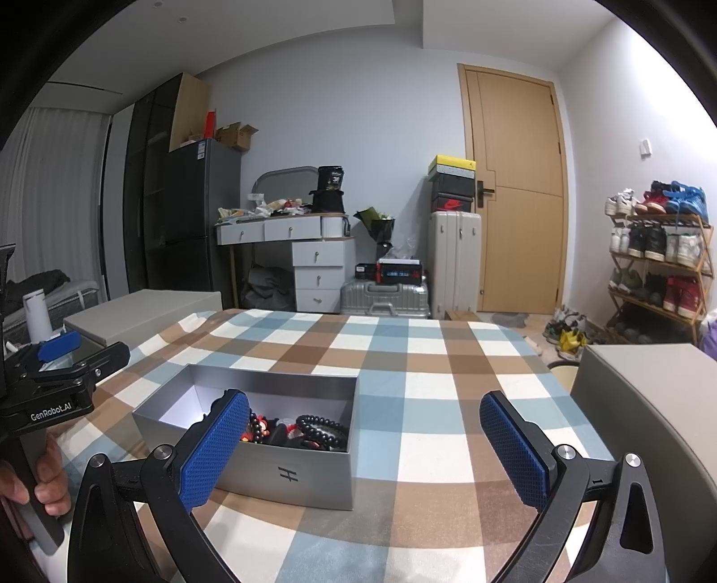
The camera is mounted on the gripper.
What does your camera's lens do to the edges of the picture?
Wide-angle distortion with dark, curved corners
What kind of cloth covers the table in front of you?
A checked cloth in brown, blue and white
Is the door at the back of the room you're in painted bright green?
No, the door is a light wood colour.
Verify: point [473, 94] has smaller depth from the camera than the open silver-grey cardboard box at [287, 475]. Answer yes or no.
no
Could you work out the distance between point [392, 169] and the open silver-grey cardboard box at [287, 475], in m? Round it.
2.1 m
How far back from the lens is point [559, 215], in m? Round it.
1.7 m
